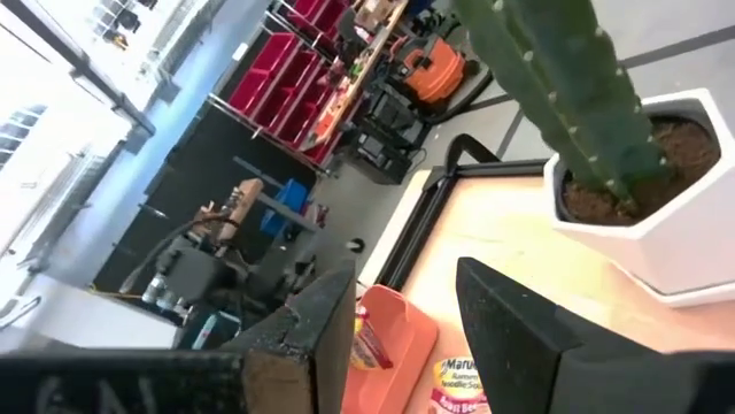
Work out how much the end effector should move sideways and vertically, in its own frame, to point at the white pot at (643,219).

Shift 19.4 centimetres to the right and 4.8 centimetres down.

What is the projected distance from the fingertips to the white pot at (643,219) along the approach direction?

About 15.9 centimetres along the axis.

